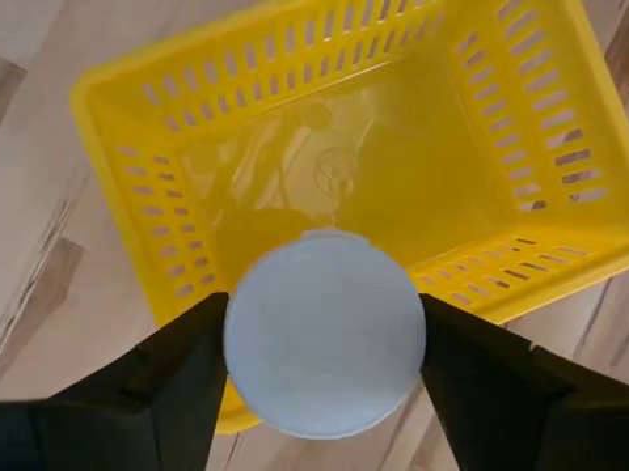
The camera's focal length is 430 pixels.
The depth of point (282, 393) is 8.7 centimetres.
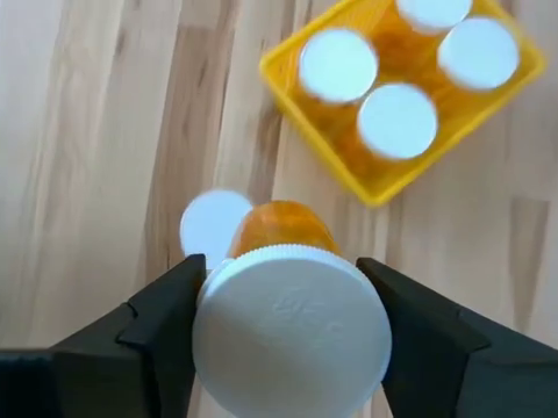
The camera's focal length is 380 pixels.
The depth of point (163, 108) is 27.2 centimetres.
